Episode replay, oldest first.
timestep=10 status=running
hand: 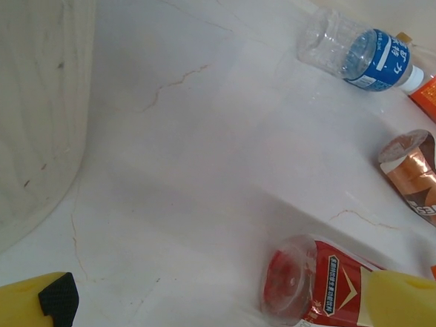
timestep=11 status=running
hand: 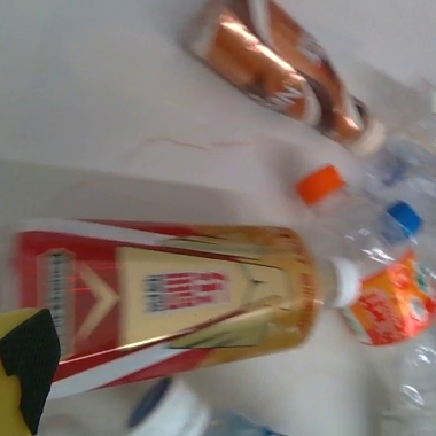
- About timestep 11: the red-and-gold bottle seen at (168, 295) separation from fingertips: 0.10m
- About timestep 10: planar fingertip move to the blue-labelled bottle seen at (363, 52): right: 0.17m; up: 0.06m
